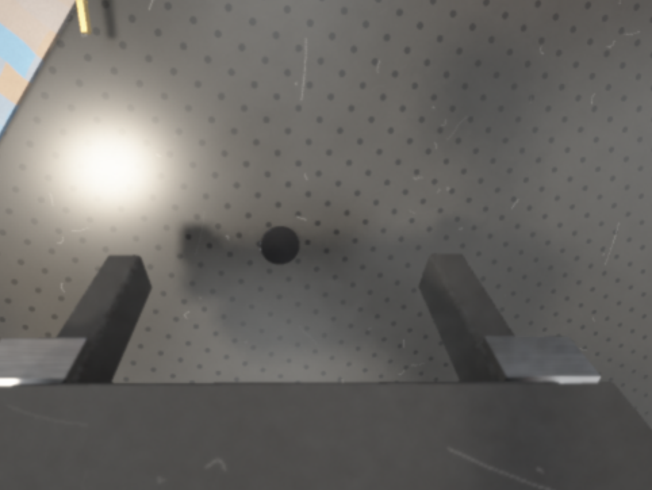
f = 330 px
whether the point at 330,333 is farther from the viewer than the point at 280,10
Yes.

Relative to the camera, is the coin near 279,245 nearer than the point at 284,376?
Yes.

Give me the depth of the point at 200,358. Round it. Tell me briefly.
The point at 200,358 lies at roughly 7 inches from the camera.

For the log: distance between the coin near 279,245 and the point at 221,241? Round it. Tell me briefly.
distance from the coin near 279,245 to the point at 221,241 is roughly 1 inch

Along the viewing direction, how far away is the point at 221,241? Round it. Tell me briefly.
The point at 221,241 lies at roughly 6 inches from the camera.

